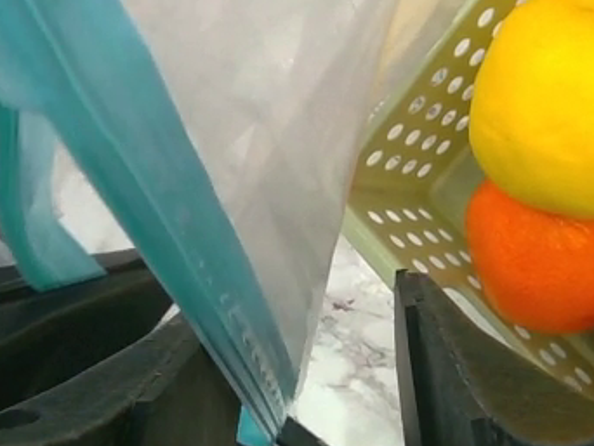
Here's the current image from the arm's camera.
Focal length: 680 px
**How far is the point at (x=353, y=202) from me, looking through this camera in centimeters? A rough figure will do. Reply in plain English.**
29 cm, roughly.

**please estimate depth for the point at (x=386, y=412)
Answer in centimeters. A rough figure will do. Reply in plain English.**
Approximately 37 cm.

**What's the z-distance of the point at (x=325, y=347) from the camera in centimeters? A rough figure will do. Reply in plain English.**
Roughly 39 cm.

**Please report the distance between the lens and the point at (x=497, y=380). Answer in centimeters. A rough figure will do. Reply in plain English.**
Roughly 9 cm from the viewpoint.

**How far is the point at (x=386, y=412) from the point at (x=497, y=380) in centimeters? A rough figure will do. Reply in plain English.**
29 cm or so.

